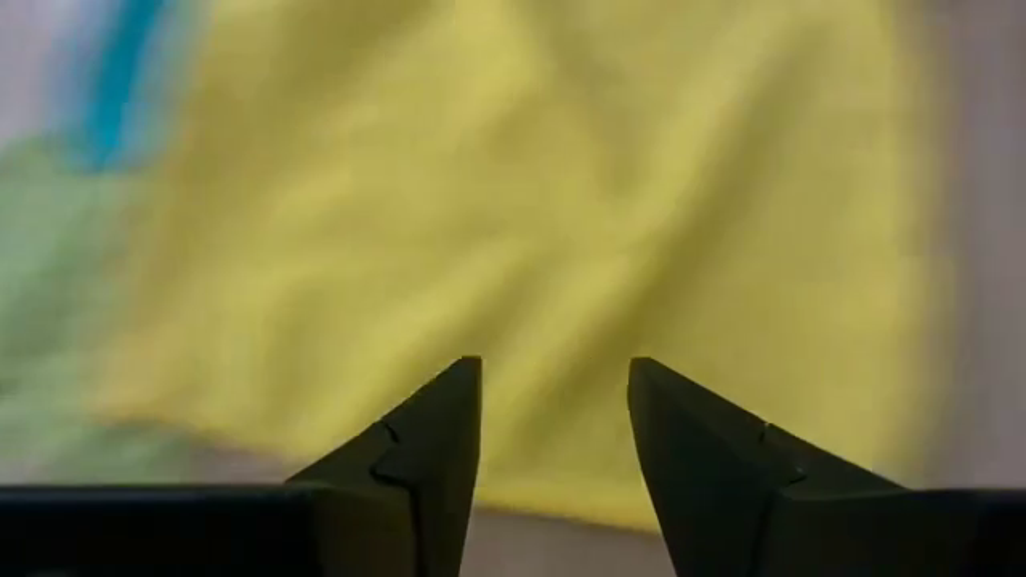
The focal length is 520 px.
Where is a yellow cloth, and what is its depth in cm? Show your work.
Pixel: (557, 186)
Edges: (132, 263), (929, 263)
Size in the image = 929 - 132 = 797 px
True size ≈ 34.1 cm
Distance from the camera = focal length · true size / size in the image = 520 · 34.1 / 797 = 22.2 cm
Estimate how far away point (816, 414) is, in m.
0.17
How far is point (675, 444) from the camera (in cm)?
8.2
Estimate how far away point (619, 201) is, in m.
0.21
